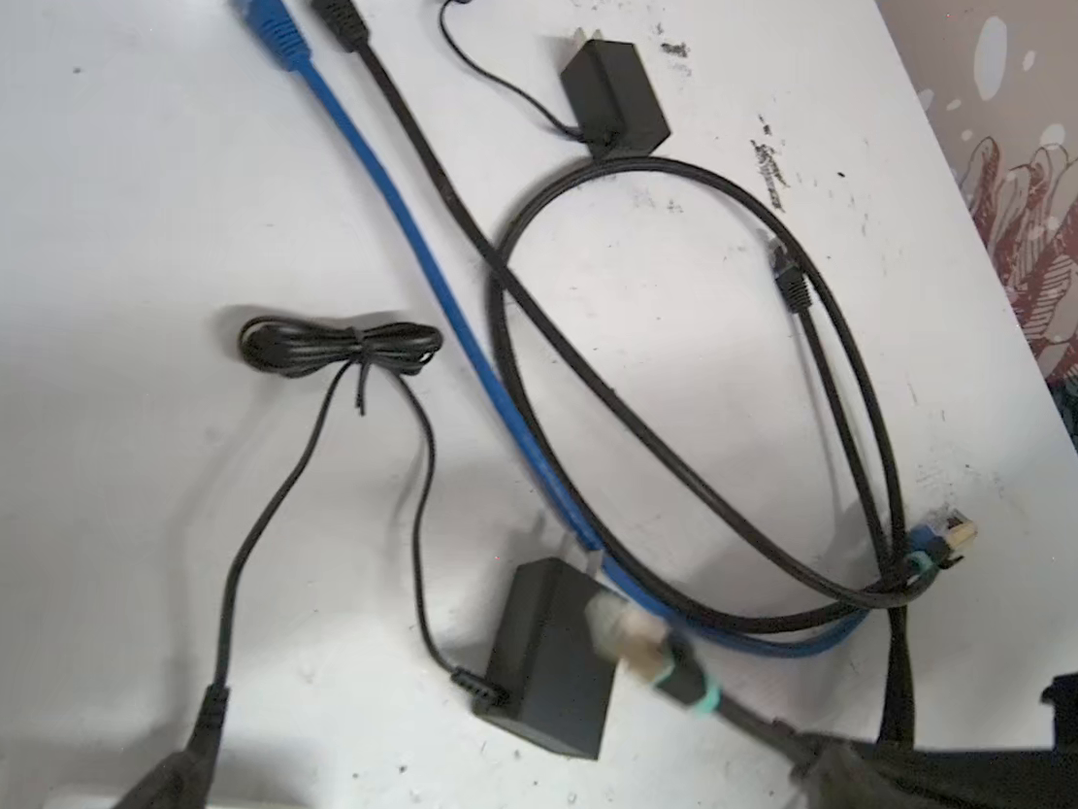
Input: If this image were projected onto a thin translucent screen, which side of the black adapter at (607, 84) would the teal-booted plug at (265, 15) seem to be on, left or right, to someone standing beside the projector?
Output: left
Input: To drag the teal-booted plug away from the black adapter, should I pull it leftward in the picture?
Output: yes
